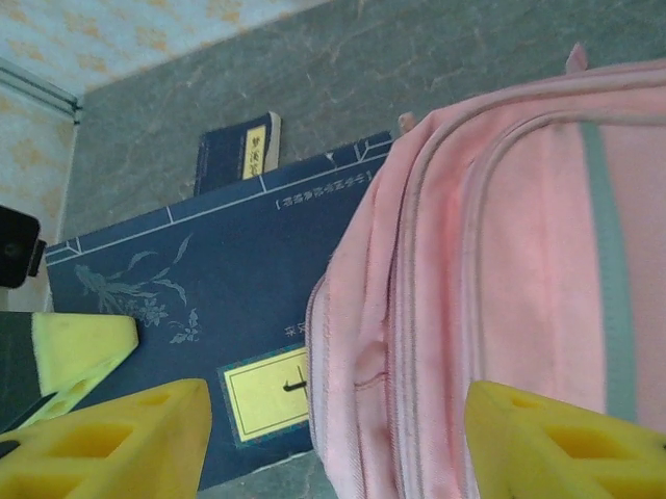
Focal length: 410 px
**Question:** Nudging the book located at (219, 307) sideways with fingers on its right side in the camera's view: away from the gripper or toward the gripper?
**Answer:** away from the gripper

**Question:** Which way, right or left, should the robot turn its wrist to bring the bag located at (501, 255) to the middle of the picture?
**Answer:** right

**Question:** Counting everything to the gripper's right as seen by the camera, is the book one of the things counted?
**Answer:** no

